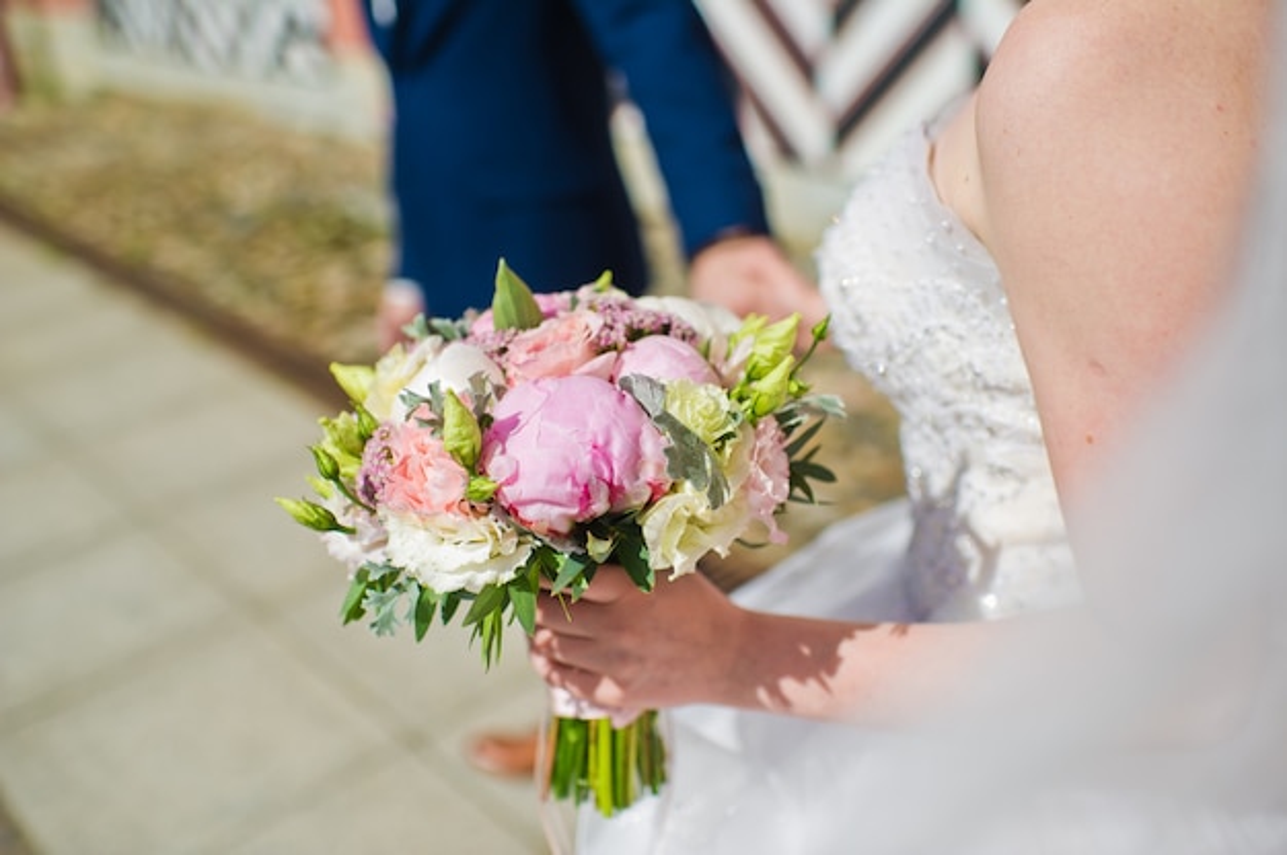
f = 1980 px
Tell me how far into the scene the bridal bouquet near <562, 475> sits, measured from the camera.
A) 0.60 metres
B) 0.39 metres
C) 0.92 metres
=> C) 0.92 metres
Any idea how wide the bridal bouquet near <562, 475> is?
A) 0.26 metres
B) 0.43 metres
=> A) 0.26 metres
